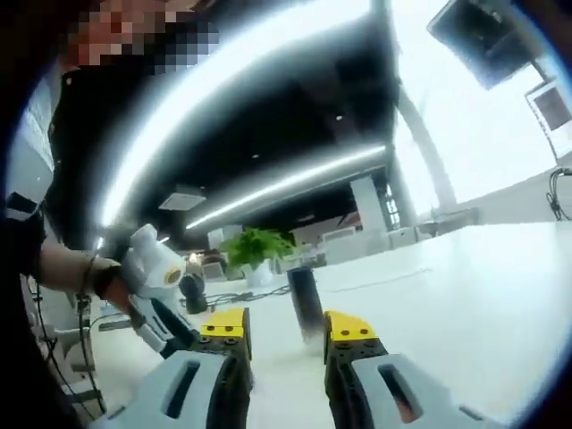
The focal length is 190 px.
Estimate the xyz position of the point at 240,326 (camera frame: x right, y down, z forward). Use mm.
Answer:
(-26, 53, 81)

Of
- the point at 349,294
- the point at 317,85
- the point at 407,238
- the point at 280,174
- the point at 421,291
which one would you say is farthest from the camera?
the point at 280,174

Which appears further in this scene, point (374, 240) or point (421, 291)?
point (374, 240)

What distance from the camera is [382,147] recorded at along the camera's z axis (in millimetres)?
3363

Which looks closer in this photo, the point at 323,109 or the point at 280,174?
the point at 323,109

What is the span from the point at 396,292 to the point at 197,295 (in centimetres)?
59.1

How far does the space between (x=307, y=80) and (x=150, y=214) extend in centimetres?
426.5

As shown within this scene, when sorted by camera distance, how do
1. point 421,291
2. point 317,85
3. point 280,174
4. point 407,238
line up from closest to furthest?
point 421,291, point 317,85, point 407,238, point 280,174

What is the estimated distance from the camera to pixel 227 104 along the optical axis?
1.84 m

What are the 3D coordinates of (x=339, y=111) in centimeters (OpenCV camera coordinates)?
(66.2, -159.9, 239.2)

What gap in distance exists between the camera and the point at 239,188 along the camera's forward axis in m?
3.83

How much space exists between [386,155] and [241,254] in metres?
4.17

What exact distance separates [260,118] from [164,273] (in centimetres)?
253.0

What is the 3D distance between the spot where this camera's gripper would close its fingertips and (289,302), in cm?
41.6

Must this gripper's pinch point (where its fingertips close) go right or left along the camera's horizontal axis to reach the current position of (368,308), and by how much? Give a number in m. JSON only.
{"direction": "right", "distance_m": 0.131}

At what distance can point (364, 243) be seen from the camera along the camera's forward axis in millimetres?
1577

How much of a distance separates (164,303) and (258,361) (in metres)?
0.15

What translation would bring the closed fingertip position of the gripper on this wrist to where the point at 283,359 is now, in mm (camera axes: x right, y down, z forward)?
(-25, 137, 82)

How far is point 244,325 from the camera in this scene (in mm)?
85

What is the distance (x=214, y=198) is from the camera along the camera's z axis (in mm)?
3952

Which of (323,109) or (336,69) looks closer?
(336,69)

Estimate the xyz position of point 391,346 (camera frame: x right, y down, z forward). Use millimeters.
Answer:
(119, 154, 170)

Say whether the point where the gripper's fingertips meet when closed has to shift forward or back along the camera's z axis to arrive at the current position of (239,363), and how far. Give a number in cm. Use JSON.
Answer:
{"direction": "back", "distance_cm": 7.3}

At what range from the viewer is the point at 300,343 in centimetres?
25.0

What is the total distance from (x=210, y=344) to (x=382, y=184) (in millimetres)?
5593

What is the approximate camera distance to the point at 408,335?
0.578 ft

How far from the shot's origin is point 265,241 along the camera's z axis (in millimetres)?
924
